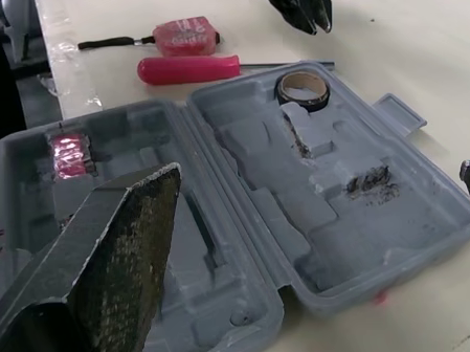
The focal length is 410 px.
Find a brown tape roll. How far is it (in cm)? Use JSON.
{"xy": [300, 100], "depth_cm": 31.4}
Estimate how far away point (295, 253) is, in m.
0.21
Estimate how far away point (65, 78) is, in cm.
37.0
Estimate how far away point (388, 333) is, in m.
0.20
